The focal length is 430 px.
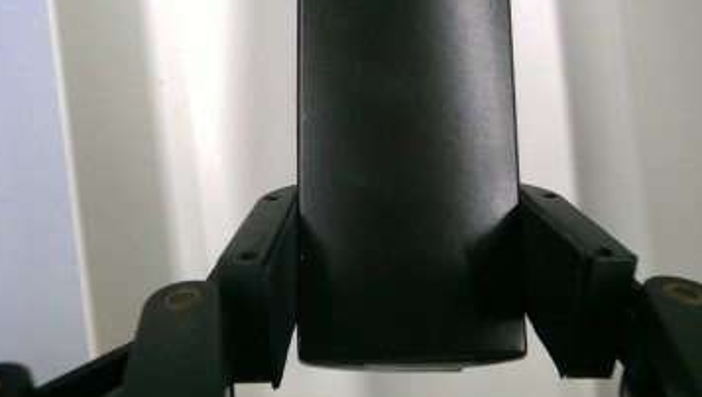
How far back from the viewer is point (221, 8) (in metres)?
0.16

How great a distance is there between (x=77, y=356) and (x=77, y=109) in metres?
0.10

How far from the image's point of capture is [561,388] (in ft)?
0.55

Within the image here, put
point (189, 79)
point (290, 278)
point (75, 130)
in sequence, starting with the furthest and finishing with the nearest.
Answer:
point (189, 79) > point (75, 130) > point (290, 278)

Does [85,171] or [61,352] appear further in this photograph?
[61,352]

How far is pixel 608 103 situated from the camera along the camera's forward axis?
0.529 feet

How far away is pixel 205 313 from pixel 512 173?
6.7 cm

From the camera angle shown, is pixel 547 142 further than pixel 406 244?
Yes

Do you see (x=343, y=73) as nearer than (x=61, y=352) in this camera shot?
Yes

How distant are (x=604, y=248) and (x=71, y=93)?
147 mm

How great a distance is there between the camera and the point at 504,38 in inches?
3.67

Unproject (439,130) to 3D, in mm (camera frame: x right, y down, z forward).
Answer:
(19, -15, 92)

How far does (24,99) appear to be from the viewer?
160mm

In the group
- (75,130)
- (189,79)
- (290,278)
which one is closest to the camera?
(290,278)

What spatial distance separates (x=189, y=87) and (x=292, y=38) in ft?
0.14

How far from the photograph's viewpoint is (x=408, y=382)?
0.17m

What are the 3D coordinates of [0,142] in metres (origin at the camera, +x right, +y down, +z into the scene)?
(-0.128, -0.021, 0.161)

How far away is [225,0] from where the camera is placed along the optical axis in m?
0.16

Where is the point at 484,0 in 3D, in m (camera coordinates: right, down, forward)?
(0.030, -0.045, 0.094)

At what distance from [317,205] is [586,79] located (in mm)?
130

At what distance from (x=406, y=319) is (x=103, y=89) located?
0.12 meters

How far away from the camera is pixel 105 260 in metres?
0.14

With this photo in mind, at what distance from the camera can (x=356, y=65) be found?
9.4 centimetres
